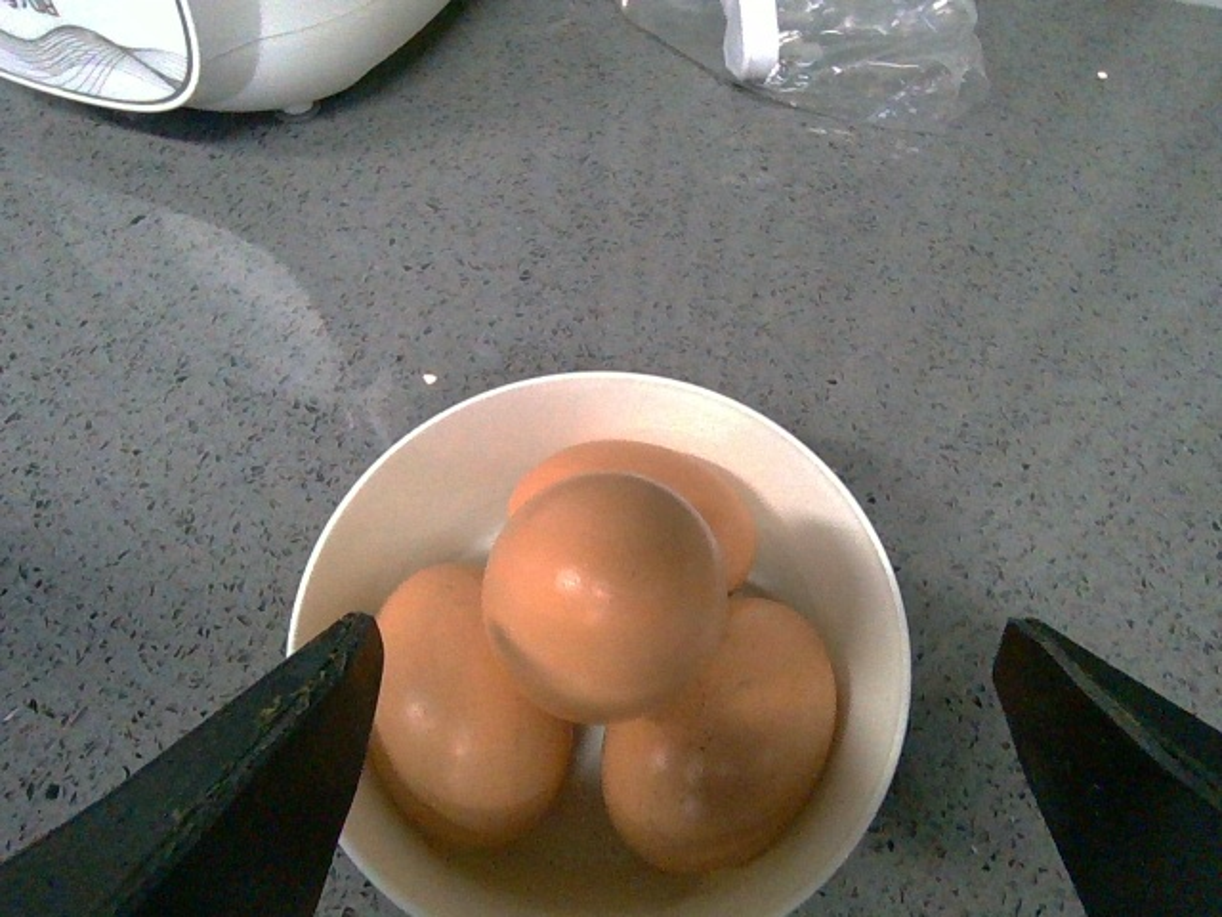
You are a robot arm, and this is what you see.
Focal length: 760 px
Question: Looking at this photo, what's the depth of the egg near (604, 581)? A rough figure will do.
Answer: 4 inches.

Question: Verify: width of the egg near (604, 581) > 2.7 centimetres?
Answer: Yes.

